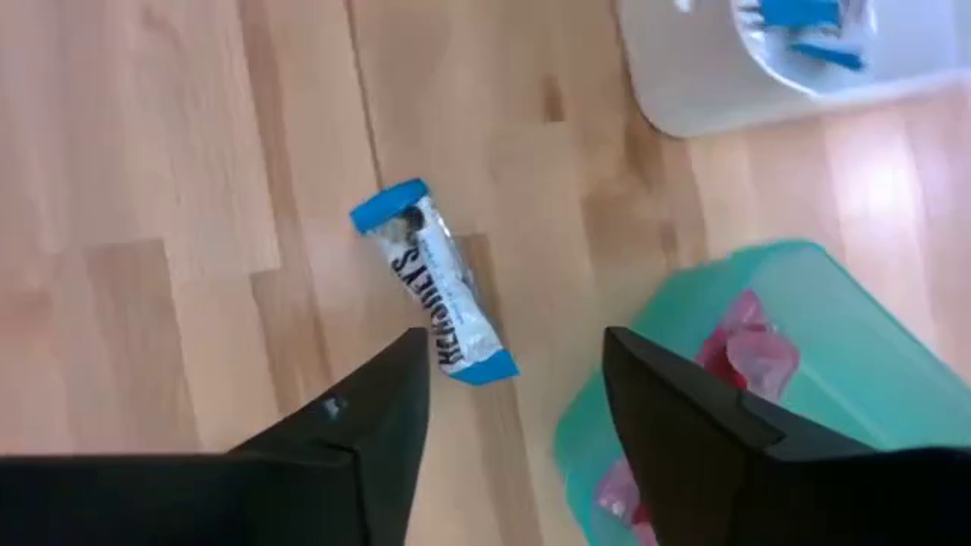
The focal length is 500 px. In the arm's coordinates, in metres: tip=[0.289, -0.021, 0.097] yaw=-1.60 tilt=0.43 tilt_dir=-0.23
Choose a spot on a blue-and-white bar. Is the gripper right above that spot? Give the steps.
Blue-and-white bar: pixel (437, 305)
Going straight down, the gripper lands at: (490, 330)
Offset right in the picture ≈ -0.020 m
Offset up in the picture ≈ 0.009 m
Picture right, in the arm's axes = (cos(yaw), sin(yaw)) = (cos(-1.60), sin(-1.60)) = (-0.029, -1.000)
Picture up, in the arm's axes = (-sin(yaw), cos(yaw)) = (1.000, -0.029)
Move = offset right × picture right + offset up × picture up = -0.020 × (-0.029, -1.000) + 0.009 × (1.000, -0.029) = (0.010, 0.020) m
New position = tip + move = (0.289, -0.021) + (0.010, 0.020) = (0.299, -0.001) m
Length of the move = √(0.010² + 0.020²) = 0.022 m
Lined up (within 0.02 m)? 0.022 ≥ 0.02, so no
